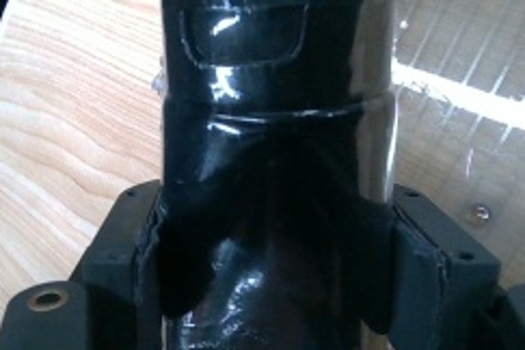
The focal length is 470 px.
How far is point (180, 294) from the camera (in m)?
0.08
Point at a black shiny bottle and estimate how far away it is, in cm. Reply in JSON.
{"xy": [275, 208], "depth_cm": 7.4}
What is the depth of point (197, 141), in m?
0.07
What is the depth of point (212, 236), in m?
0.08
